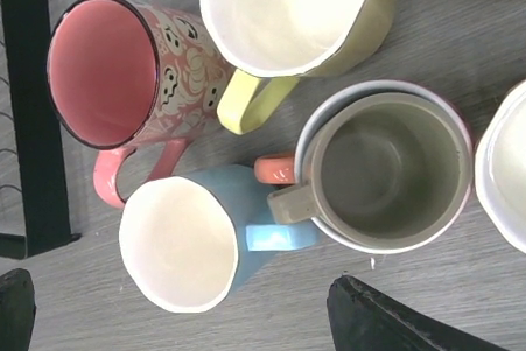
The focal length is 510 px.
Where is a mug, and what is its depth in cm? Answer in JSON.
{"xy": [139, 69], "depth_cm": 29.7}
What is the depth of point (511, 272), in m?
0.31
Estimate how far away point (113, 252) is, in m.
0.47
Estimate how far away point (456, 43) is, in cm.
29.5
